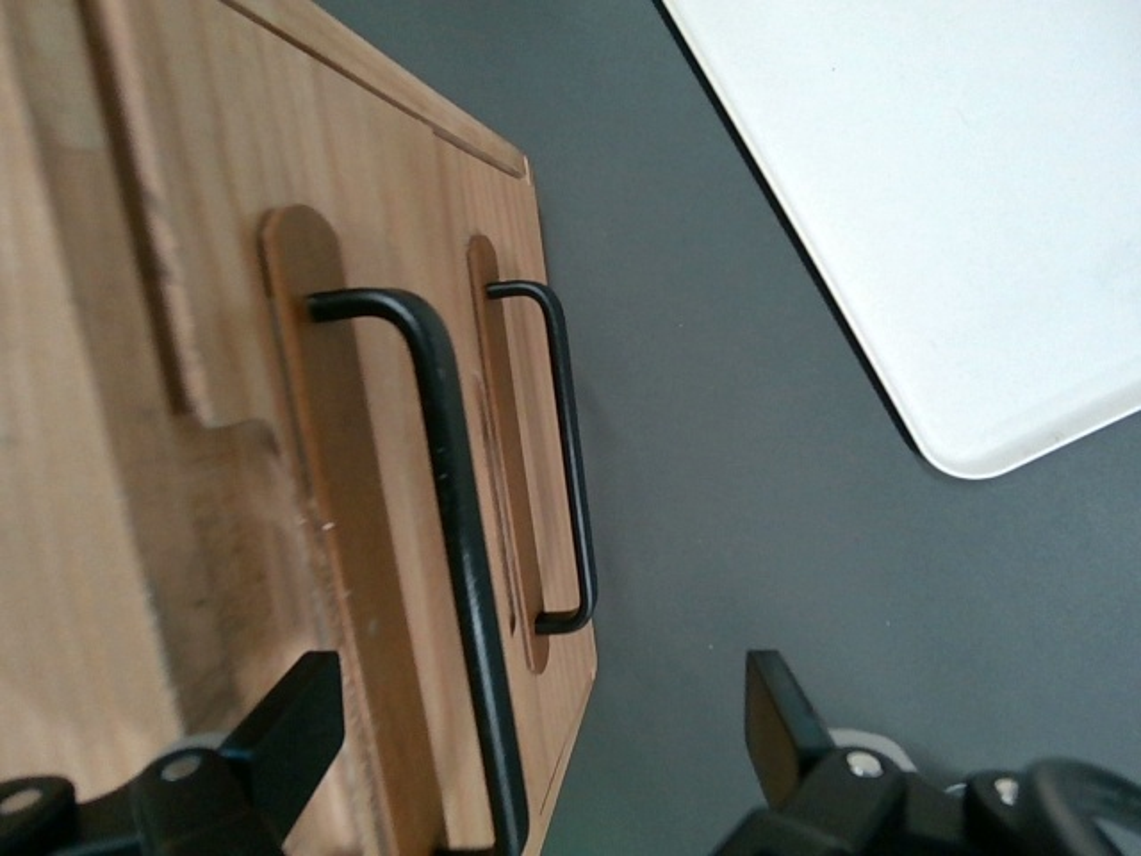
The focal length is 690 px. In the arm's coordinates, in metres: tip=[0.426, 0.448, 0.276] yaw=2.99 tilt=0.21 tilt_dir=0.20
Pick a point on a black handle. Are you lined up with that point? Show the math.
Black handle: at (405, 311)
Going straight down, the gripper lands at: (655, 419)
Gap right in the picture ≈ -0.033 m
Gap up in the picture ≈ 0.079 m
Picture right, in the arm's axes = (cos(yaw), sin(yaw)) = (cos(2.99), sin(2.99)) = (-0.989, 0.151)
Picture up, in the arm's axes = (-sin(yaw), cos(yaw)) = (-0.151, -0.989)
Move = gap right · picture right + gap up · picture up = -0.033 · (-0.989, 0.151) + 0.079 · (-0.151, -0.989) = (0.021, -0.083) m
New position = tip + move = (0.426, 0.448) + (0.021, -0.083) = (0.447, 0.365) m
Distance to move = √(0.021² + (-0.083)²) = 0.086 m
Lined up (within 0.02 m)? 0.086 ≥ 0.02, so no
